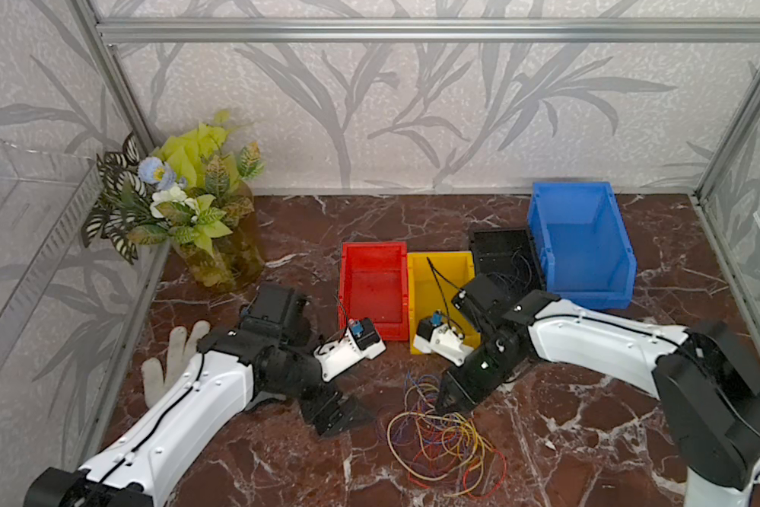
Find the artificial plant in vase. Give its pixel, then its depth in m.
(188, 192), 0.913 m
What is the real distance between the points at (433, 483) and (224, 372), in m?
0.417
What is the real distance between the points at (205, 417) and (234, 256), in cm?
60.4
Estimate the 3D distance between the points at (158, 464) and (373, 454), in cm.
46.4
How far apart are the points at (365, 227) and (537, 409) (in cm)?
50.4
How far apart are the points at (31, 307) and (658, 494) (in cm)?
88.9
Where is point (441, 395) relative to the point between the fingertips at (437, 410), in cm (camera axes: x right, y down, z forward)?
0.6, -2.9, -2.0
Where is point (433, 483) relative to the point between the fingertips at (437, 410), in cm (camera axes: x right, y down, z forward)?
-0.7, 9.9, -3.0
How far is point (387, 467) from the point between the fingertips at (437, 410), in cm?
11.4
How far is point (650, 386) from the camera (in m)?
0.509
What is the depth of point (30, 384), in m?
0.838
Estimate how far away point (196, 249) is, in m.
0.910
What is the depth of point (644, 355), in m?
0.536
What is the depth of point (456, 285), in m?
0.771
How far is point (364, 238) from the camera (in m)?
1.164
